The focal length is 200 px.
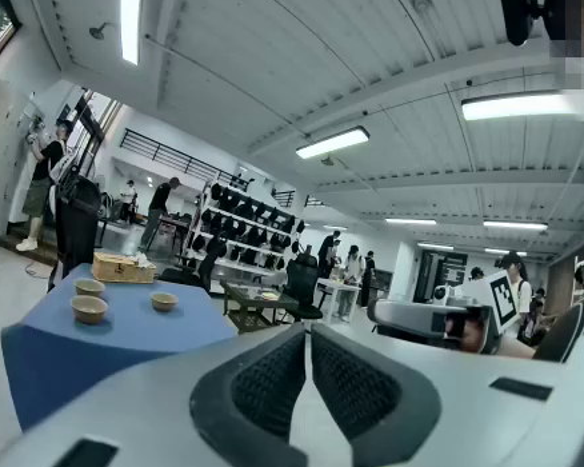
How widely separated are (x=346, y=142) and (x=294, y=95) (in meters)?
0.871

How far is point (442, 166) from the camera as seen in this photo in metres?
2.468

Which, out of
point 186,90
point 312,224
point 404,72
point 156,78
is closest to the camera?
point 404,72

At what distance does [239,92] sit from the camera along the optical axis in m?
2.311

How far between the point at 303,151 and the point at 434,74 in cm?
189.4

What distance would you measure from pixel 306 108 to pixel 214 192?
1843mm

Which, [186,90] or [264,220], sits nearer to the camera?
[186,90]

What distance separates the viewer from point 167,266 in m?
3.428

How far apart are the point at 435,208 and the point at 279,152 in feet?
11.768

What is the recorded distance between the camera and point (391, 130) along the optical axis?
7.134 feet

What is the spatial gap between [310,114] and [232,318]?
8.660 ft

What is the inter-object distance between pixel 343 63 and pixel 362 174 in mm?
2281

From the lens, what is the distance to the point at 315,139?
9.270ft

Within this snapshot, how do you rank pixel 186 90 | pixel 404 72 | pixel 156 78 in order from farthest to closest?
pixel 186 90 > pixel 156 78 > pixel 404 72

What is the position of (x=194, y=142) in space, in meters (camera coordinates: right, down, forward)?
(-3.073, -2.797, 5.587)

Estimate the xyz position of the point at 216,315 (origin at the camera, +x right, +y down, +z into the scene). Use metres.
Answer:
(-0.360, 0.392, 0.904)

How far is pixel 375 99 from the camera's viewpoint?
1.669 m

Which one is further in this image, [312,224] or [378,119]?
[312,224]

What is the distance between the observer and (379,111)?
1.941 m

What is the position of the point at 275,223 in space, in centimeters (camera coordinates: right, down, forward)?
(-31.7, -18.7, 378.5)

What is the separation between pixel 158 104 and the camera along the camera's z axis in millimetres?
2679

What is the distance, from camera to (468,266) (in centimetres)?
427.3
